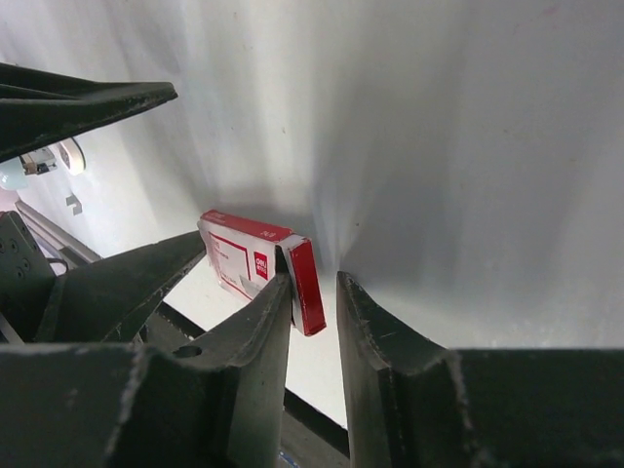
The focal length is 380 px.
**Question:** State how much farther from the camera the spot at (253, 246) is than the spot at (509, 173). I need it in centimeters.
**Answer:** 6.7

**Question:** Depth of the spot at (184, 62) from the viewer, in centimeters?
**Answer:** 15.9

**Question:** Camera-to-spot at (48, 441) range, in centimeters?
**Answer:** 3.0

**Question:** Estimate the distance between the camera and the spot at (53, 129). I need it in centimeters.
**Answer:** 11.9

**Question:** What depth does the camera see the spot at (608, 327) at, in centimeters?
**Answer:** 9.1

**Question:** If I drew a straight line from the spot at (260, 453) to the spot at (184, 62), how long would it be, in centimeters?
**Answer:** 14.9

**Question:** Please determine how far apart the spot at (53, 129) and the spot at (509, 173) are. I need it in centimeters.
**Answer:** 13.4

